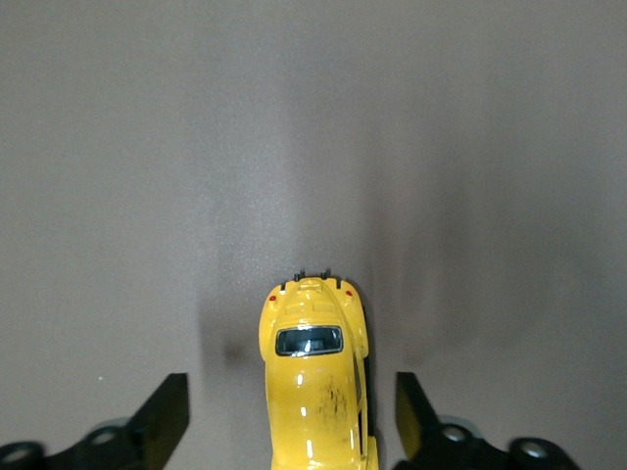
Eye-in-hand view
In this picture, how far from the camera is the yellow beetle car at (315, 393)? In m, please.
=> Around 0.145 metres.
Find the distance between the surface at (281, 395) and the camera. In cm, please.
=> Around 14.7 centimetres.
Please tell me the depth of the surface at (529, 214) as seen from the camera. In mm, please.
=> Around 165 millimetres.
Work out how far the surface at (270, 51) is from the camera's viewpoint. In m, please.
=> Around 0.171 metres.
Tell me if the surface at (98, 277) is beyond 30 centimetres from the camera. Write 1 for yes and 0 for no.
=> 0
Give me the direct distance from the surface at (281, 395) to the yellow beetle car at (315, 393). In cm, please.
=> Around 1.4 centimetres.
